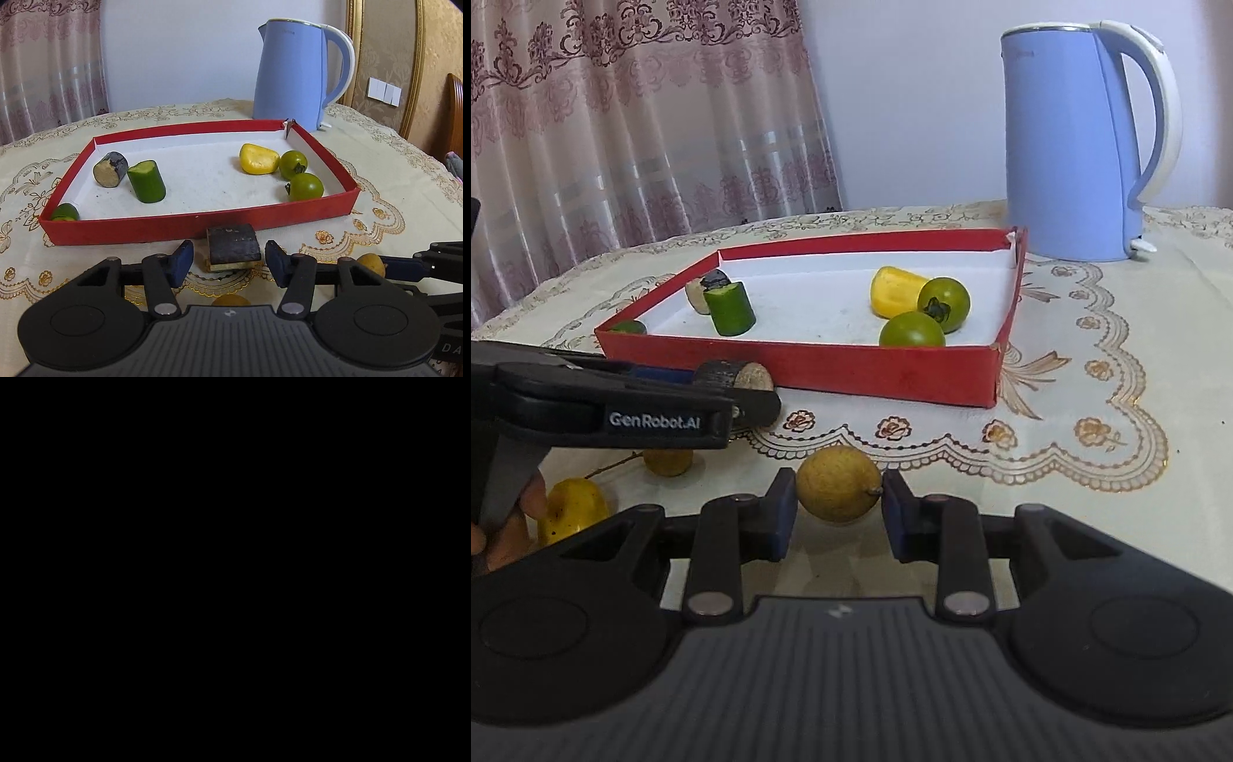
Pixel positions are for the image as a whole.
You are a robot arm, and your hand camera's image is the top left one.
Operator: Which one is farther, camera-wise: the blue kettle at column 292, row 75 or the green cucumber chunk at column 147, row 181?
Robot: The blue kettle.
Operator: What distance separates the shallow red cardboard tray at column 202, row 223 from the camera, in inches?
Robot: Approx. 6.5 in.
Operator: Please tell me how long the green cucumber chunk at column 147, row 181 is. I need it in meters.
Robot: Approx. 0.044 m.
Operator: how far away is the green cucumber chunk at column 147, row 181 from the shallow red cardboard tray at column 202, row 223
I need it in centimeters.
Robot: Approx. 7.6 cm.
